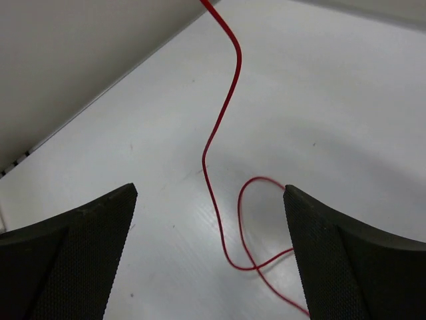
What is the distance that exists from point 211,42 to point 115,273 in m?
0.521

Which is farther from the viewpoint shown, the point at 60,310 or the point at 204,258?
the point at 204,258

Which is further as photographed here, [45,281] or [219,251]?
[219,251]

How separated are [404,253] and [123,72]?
2.188ft

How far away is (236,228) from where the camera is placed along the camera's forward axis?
33.1cm

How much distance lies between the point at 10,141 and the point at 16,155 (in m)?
0.036

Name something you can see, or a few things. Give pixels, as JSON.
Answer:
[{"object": "cord", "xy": [226, 100]}]

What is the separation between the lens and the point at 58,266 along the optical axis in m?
0.080

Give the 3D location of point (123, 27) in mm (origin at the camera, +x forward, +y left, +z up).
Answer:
(567, 211, 287)

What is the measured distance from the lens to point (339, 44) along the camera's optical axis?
0.448 m

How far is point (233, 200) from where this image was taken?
1.154 feet

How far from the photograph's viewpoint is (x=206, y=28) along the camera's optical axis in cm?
58.3

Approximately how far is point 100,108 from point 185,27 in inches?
11.20

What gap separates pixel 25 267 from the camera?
6.7cm

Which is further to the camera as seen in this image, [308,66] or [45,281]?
[308,66]

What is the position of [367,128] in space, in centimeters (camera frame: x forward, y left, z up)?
(35.2, -20.1, 4.0)

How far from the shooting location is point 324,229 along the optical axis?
9.5 cm

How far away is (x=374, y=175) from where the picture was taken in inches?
12.50
